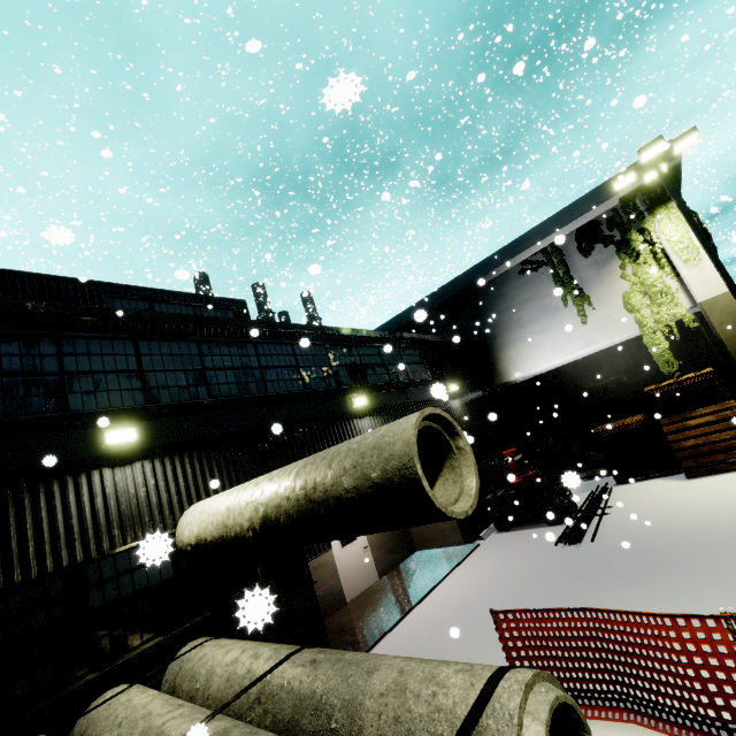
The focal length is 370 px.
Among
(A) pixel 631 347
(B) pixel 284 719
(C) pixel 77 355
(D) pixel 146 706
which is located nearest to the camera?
(B) pixel 284 719

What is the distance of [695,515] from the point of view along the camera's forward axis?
28.2ft

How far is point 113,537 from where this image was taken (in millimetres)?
5738

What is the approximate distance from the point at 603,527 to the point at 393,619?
602 cm

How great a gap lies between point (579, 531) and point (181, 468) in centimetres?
973

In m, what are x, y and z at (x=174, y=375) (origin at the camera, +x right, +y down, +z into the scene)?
(-3.99, 0.15, 7.59)

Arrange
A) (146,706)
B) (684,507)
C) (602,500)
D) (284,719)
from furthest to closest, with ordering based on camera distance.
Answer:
(602,500), (684,507), (146,706), (284,719)

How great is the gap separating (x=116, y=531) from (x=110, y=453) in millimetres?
1250

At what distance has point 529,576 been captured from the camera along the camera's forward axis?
841 centimetres

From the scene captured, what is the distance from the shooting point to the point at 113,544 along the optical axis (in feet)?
18.7

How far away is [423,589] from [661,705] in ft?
21.1

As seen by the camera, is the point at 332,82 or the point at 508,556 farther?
the point at 508,556

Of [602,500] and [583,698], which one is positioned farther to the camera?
[602,500]

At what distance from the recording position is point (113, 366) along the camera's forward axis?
6844 mm

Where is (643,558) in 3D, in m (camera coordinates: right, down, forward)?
(5.61, 3.88, 7.50)

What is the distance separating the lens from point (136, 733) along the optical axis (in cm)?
366

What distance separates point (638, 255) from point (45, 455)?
747 inches

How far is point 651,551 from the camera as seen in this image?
25.1 ft

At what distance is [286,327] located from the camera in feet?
32.9

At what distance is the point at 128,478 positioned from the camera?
20.3ft

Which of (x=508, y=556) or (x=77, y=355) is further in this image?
(x=508, y=556)

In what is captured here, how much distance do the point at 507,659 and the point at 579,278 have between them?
15.5 meters

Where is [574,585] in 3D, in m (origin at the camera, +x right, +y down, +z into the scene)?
(4.12, 4.34, 7.34)
